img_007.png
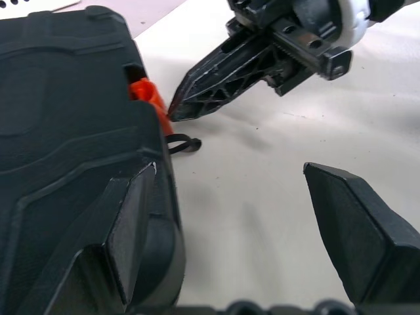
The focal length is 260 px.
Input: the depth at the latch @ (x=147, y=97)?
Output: 0.143 m.
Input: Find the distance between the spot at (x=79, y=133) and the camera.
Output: 0.121 m.
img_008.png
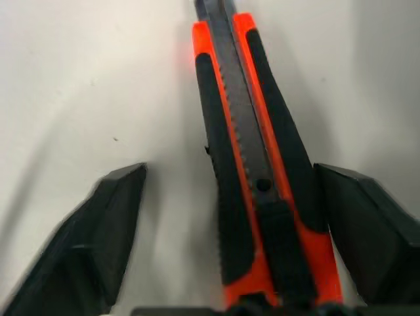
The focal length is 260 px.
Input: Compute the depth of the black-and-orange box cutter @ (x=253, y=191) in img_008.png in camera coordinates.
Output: 0.083 m.
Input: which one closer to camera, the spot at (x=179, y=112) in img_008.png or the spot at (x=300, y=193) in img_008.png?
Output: The spot at (x=300, y=193) in img_008.png.
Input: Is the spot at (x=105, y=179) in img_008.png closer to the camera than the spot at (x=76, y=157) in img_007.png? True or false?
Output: True.
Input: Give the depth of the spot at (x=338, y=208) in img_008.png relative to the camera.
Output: 0.079 m.
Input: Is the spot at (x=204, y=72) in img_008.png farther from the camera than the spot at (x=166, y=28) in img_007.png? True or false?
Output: False.
